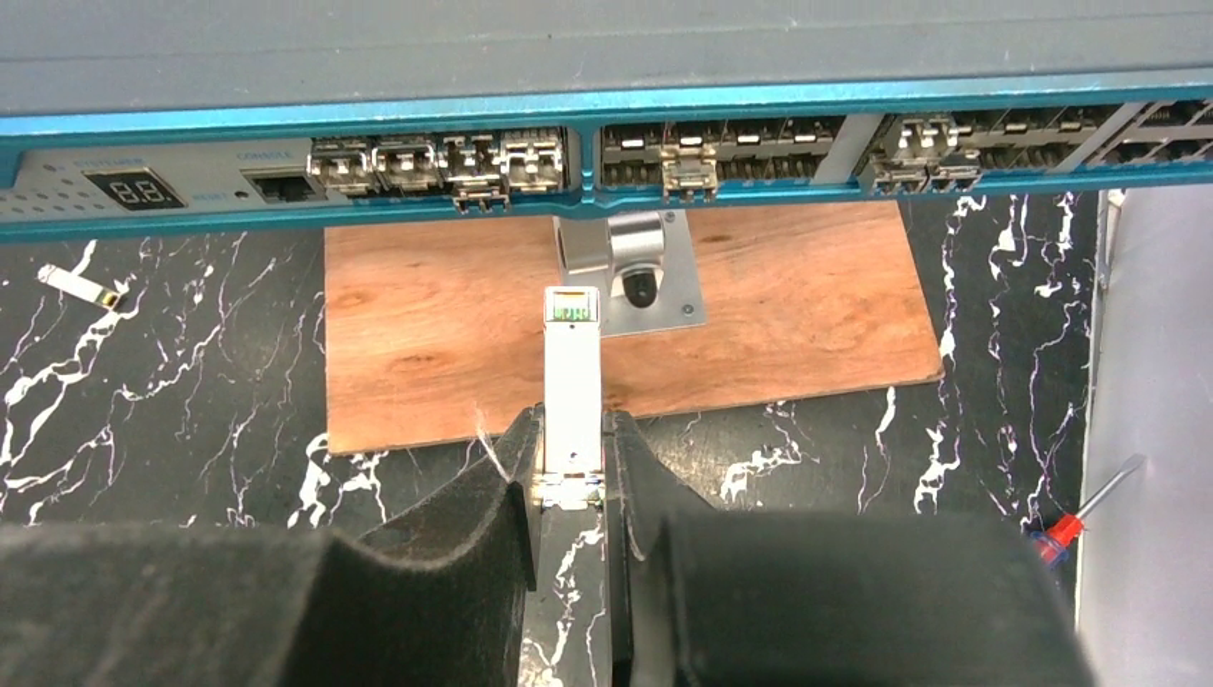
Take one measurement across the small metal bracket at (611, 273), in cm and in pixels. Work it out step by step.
Real size ≈ 10.0 cm
Edge pixels: (561, 280), (696, 263)
Size in the image = √((696 - 561)² + (280 - 263)²) = 136 px
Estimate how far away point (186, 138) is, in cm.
13.1
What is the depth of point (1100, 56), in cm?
14.3
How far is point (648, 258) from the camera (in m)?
0.403
